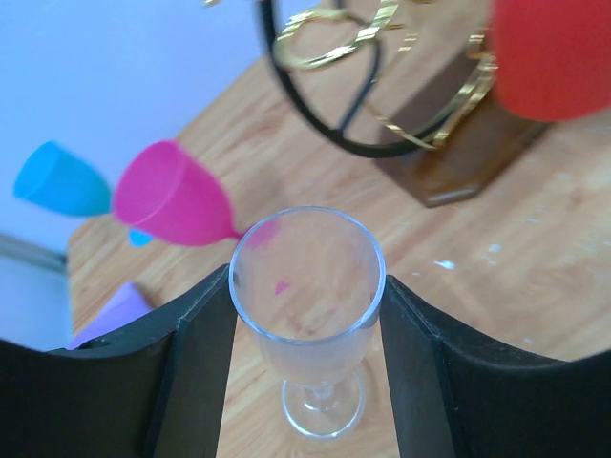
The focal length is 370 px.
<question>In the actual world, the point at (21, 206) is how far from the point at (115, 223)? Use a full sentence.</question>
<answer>Taking depth into account, the point at (21, 206) and the point at (115, 223) are 0.154 m apart.</answer>
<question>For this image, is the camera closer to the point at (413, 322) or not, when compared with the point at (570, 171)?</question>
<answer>yes</answer>
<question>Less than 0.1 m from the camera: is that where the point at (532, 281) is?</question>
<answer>no</answer>
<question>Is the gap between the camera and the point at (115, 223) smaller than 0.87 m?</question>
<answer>yes</answer>
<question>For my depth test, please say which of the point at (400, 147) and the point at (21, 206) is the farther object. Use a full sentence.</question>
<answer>As for the point at (400, 147) and the point at (21, 206), the farther away is the point at (21, 206).</answer>
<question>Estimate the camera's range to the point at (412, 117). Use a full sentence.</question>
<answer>The point at (412, 117) sits 0.411 m from the camera.</answer>
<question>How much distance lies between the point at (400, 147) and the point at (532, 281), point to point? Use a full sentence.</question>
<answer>A straight line from the point at (400, 147) to the point at (532, 281) would be 0.158 m long.</answer>
